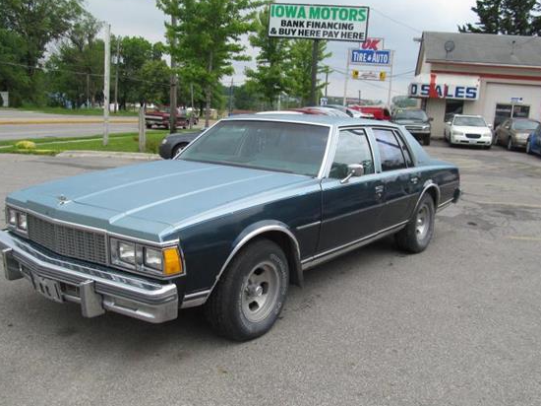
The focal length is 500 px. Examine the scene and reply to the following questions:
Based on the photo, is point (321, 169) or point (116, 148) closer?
point (321, 169)

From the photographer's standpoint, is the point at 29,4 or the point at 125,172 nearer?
the point at 125,172

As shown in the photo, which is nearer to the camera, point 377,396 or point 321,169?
point 377,396

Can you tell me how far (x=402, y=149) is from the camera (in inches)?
217

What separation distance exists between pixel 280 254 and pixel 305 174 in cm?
80

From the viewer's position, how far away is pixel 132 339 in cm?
352

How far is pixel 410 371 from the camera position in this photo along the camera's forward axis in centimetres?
320

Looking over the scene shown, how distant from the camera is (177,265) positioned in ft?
9.59

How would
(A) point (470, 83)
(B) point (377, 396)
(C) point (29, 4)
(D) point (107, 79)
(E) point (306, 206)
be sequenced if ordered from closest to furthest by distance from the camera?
(B) point (377, 396)
(E) point (306, 206)
(D) point (107, 79)
(A) point (470, 83)
(C) point (29, 4)

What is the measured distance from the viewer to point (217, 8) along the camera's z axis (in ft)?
59.1

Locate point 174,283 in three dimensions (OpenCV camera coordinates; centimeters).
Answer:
(-56, 47, 294)

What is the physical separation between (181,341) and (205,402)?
0.76 meters

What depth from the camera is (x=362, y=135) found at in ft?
15.8

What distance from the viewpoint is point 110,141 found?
58.7ft

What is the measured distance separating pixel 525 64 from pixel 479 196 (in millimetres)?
22460

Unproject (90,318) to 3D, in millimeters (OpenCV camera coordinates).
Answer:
(-1362, 872, 3819)

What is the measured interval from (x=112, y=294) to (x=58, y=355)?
2.31ft

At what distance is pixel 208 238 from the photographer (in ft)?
10.0

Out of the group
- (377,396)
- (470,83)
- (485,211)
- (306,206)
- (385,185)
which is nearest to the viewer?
(377,396)

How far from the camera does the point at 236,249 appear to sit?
3.20 meters

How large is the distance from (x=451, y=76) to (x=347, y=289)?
26.3 metres

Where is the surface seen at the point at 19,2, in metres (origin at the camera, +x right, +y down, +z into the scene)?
(-32.10, -25.59, 63.92)

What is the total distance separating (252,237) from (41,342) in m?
1.60
